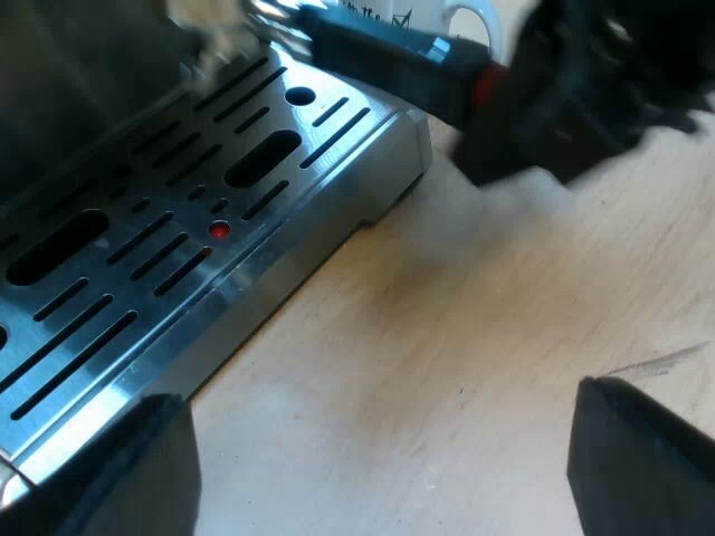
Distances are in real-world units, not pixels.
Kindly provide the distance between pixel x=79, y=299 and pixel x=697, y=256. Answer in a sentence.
The distance separating pixel x=79, y=299 and pixel x=697, y=256 is roughly 36.3 cm.
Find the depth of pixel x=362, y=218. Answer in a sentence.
In camera coordinates, pixel x=362, y=218 has a depth of 39.7 cm.
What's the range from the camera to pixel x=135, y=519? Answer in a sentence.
In camera coordinates, pixel x=135, y=519 has a depth of 9.3 cm.
